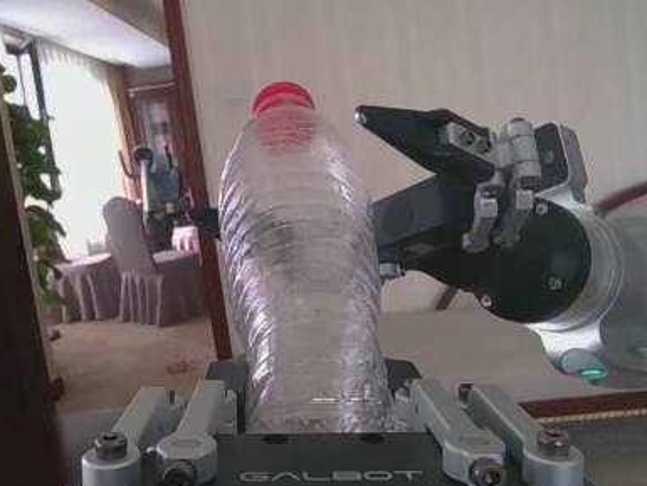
Looking through the camera, the surface at (439, 68) is about 2.4m away.
The distance between the lens and the surface at (2, 369) is 2.5m.
Measured from the camera, the surface at (160, 293) is 3.8m away.
The surface at (614, 147) lies at roughly 2.5m from the camera.
Measured from the camera, the surface at (163, 7) is 2.4m away.
The camera sees the surface at (501, 98) at a depth of 2.5m.
The distance from the camera to the surface at (19, 316) is 2.6m.
